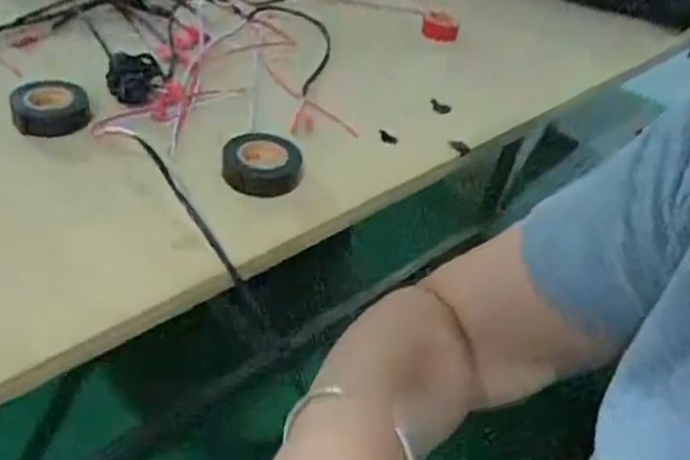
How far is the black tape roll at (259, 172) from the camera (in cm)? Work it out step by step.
Endpoints: (221, 164), (302, 164)
Real size ≈ 6.0 cm
Size in pixels = 302 - 221 = 81 px
Focal length ≈ 620 px
Distance = focal length × real size / size in pixels = 620 × 6.0 / 81 = 45.9 cm
